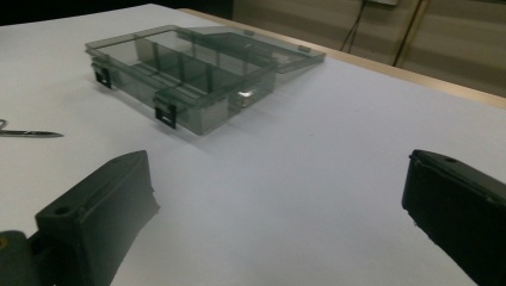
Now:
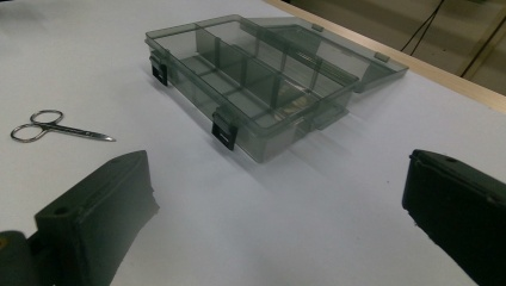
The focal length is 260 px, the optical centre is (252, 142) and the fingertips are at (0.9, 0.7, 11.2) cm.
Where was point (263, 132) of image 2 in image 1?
[196, 103]
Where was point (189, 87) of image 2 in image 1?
[132, 87]
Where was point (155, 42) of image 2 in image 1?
[96, 50]
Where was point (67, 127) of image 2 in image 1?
[12, 130]
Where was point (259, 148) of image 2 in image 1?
[197, 120]
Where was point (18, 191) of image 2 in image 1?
out of view
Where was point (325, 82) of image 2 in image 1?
[253, 69]
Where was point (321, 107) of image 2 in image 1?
[247, 82]
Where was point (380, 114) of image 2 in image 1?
[304, 90]
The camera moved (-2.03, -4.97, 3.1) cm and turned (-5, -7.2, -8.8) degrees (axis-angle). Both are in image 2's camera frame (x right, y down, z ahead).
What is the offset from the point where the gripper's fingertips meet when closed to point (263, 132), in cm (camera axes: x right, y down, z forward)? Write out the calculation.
Same point in image 1: (196, 103)
Lens distortion: small
Without the rotation = (196, 103) rotated by (5, 7.2, 8.8) degrees = (237, 75)
Disparity in y = 75 - 132 = -57 px
Pixels from centre = 75 - 142 = -67 px
Depth = (focal length · move down - pixels from centre · move ahead) / disparity = (260 · (-4.97) - (-67) · 3.1) / (-57) = (-1292.2 - (-207.7)) / (-57) = -1084.5 / (-57) = 19.0 cm
Right of the camera = (x - centre x) · depth / focal length = (263 - 252) · 19.0 / 260 = 0.8 cm
Down from the camera = (y - centre y) · depth / focal length = (132 - 142) · 19.0 / 260 = -0.7 cm
Offset = (right, down, depth) - fingertips = (0.8, -0.7, 19.0) - (0.9, 0.7, 11.2) = (-0.1, -1.4, 7.8) cm
Between the fingers? no
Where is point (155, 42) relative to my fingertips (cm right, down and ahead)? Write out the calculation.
Same point in image 1: (96, 50)
Lens distortion: small
Without the rotation = (96, 50) rotated by (5, 7.2, 8.8) degrees = (149, 10)
Disparity in y = 10 - 42 = -32 px
Pixels from centre = 10 - 142 = -132 px
Depth = (focal length · move down - pixels from centre · move ahead) / disparity = (260 · (-4.97) - (-132) · 3.1) / (-32) = (-1292.2 - (-409.2)) / (-32) = -883 / (-32) = 27.6 cm
Right of the camera = (x - centre x) · depth / focal length = (155 - 252) · 27.6 / 260 = -10.3 cm
Down from the camera = (y - centre y) · depth / focal length = (42 - 142) · 27.6 / 260 = -10.6 cm
Offset = (right, down, depth) - fingertips = (-10.3, -10.6, 27.6) - (0.9, 0.7, 11.2) = (-11.2, -11.3, 16.4) cm
Between the fingers? no
